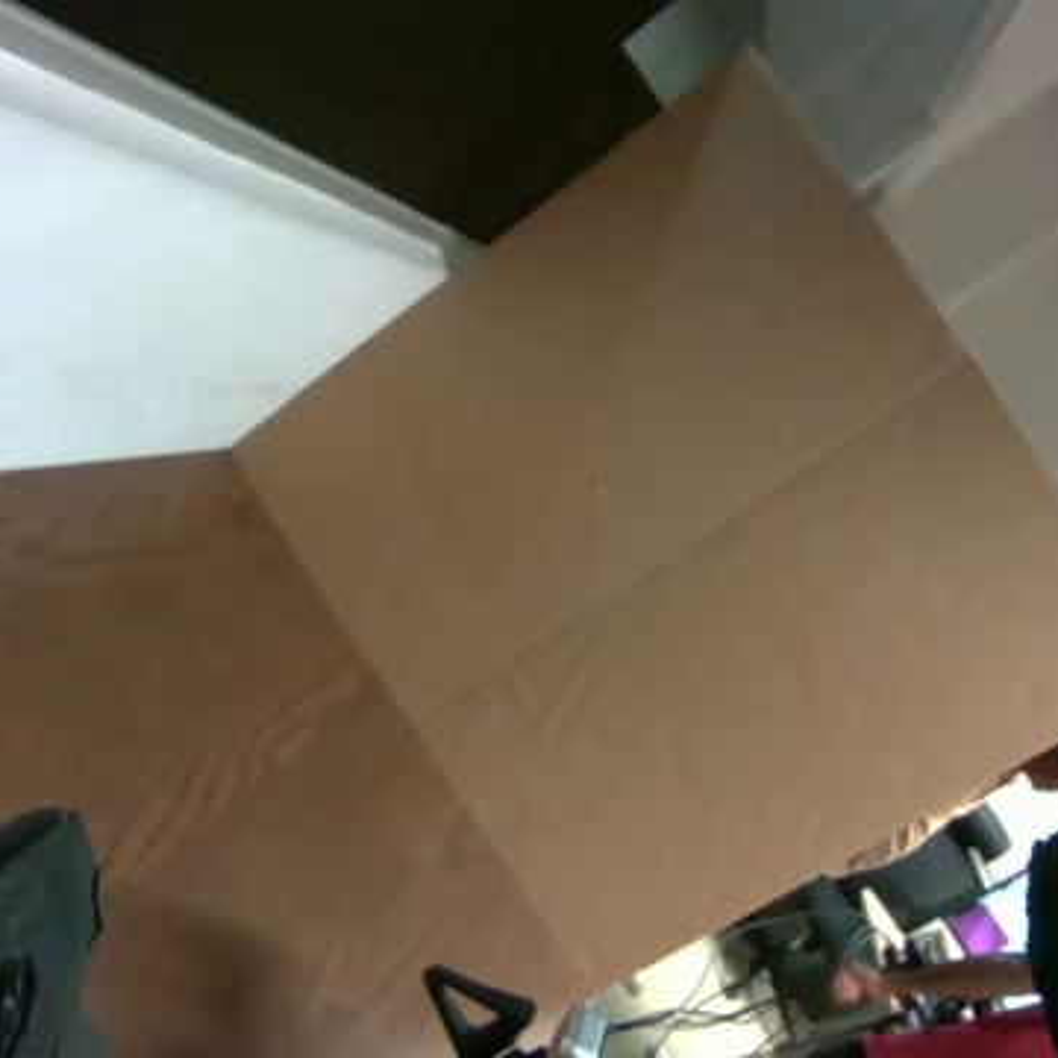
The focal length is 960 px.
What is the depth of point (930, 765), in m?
1.079
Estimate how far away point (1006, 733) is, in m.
1.057
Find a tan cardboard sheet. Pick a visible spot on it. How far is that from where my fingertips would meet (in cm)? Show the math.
Where the fingertips would meet: at (557, 868), depth: about 9.5 cm
Tan cardboard sheet: at (727, 598), depth: about 109.6 cm
Ahead = object depth - fingertip depth = 109.6 - 9.5 = 100.1 cm
Right of the fingertips: about 18.4 cm
Down from the fingertips: about 4.4 cm
Distance = sqrt(ahead^2 + right^2 + down^2) = sqrt(100.1^2 + 18.4^2 + 4.4^2) = 101.9 cm
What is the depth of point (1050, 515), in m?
1.015
